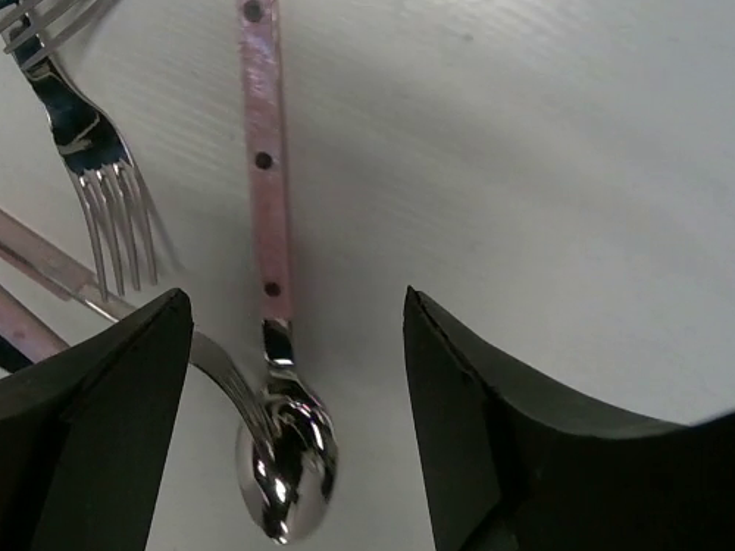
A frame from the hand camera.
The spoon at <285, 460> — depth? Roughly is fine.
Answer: 222 mm
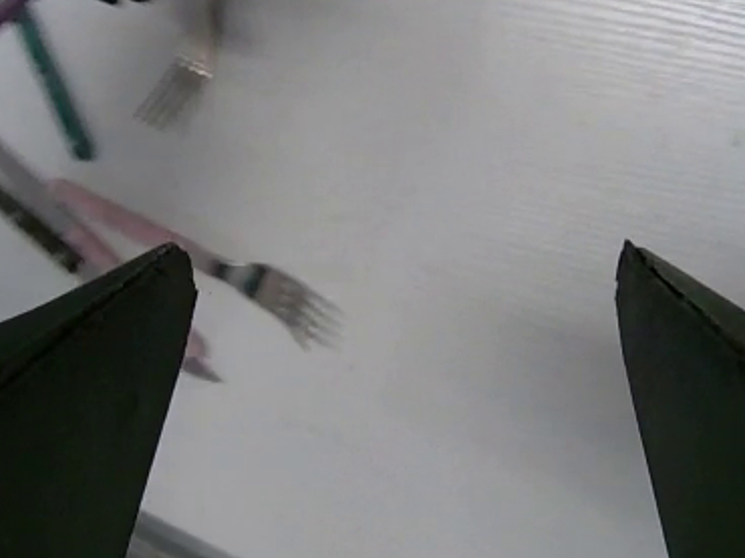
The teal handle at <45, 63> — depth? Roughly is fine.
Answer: 481 mm
